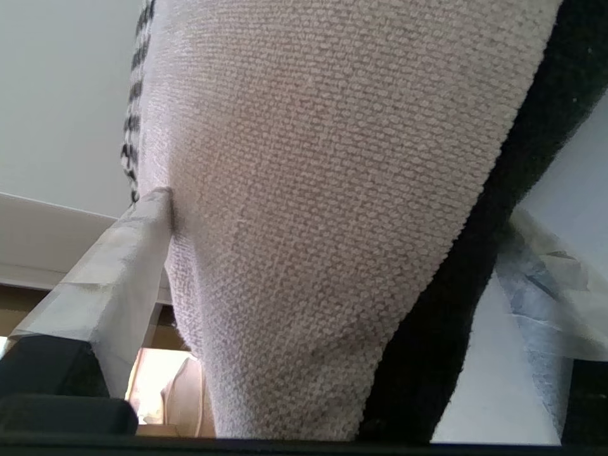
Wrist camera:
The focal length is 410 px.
Between the surface at x=42, y=136 and the surface at x=14, y=74, what's the distance? (Unit: cm) Answer in a sentence. Going straight from the surface at x=42, y=136 to the surface at x=14, y=74 covers 6.8 cm.
Nearer to camera: the surface at x=35, y=266, or the surface at x=14, y=74? Answer in a sentence. Between the surface at x=35, y=266 and the surface at x=14, y=74, the one more in the foreground is the surface at x=14, y=74.
Give me the depth of the surface at x=67, y=22. (Unit: cm) Answer in a sentence. The picture puts the surface at x=67, y=22 at a depth of 43.7 cm.
